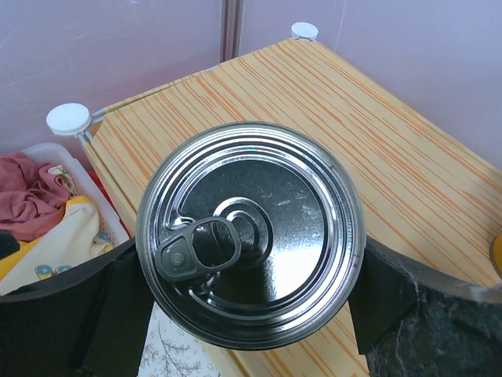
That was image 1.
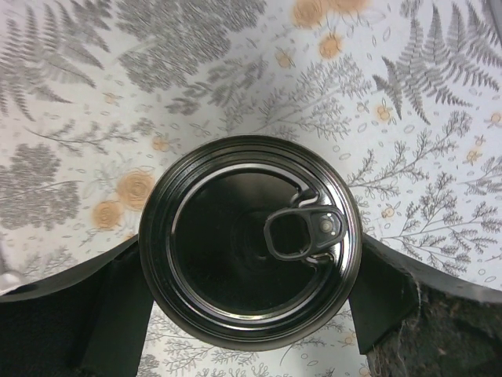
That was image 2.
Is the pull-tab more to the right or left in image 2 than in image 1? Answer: right
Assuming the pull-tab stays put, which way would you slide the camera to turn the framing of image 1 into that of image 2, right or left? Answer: left
